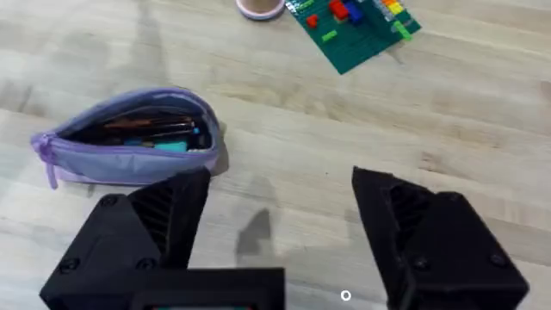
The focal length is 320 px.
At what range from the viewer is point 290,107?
1.501ft

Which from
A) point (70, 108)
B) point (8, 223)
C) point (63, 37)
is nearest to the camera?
point (8, 223)

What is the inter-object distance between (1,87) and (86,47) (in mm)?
130

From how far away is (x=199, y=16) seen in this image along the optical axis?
19.77 inches

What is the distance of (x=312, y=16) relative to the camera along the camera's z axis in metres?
0.488

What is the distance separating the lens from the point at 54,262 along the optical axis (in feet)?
1.271

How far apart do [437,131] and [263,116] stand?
0.825ft

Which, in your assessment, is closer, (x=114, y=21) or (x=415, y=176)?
(x=415, y=176)

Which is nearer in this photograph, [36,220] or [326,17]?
[36,220]

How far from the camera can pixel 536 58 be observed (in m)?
0.492

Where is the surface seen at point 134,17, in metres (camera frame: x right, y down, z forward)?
(-0.229, -0.211, 0.499)

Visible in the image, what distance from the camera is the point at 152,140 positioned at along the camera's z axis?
1.333 feet

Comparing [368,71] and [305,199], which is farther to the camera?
[368,71]

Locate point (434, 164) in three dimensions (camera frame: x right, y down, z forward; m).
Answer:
(0.215, 0.019, 0.437)

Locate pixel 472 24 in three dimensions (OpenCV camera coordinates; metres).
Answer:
(0.312, -0.204, 0.509)

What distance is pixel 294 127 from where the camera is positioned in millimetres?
448

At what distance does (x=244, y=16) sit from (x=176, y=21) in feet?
0.348

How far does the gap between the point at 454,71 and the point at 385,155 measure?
180mm

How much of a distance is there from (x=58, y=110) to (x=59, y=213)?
147mm

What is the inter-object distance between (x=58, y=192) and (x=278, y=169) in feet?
0.956

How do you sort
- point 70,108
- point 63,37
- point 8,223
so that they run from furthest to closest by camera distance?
point 63,37 > point 70,108 > point 8,223

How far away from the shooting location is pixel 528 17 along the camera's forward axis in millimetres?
515

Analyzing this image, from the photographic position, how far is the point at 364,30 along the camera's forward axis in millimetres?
496
